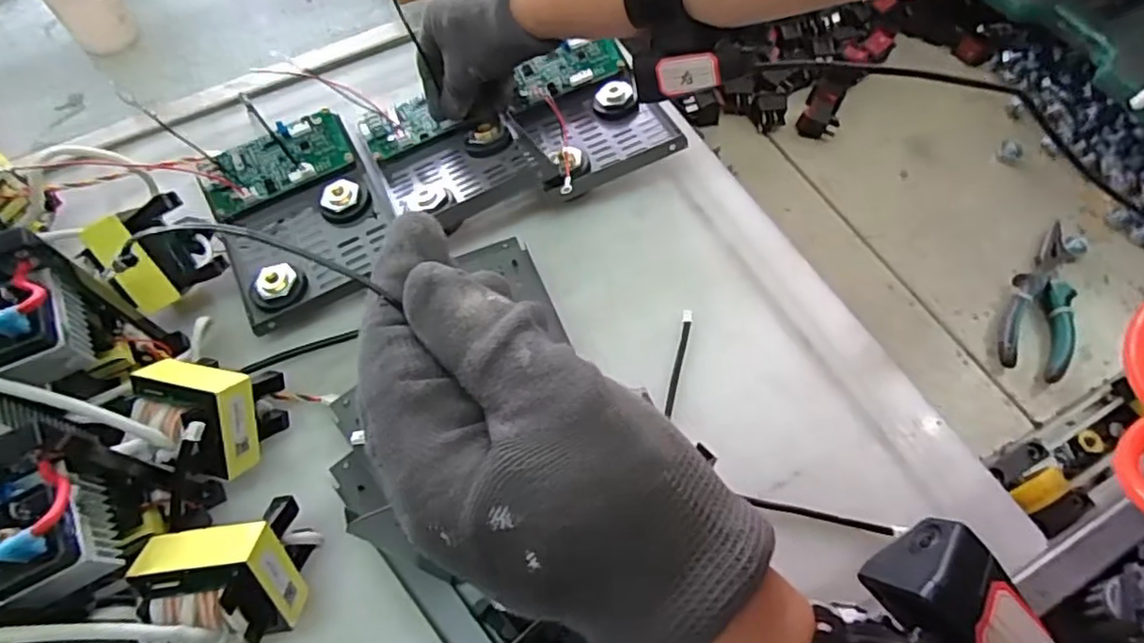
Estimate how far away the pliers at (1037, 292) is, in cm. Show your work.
Opposite edges: (1062, 225), (1044, 375)
Physical size across the line of sight: about 12.6 cm
Size in pixels = sqrt((1062 - 1044)^2 + (375 - 225)^2) = 151 px
Focal length: about 640 px
Distance = focal length * physical size / size in pixels = 640 * 12.6 / 151 = 53.4 cm
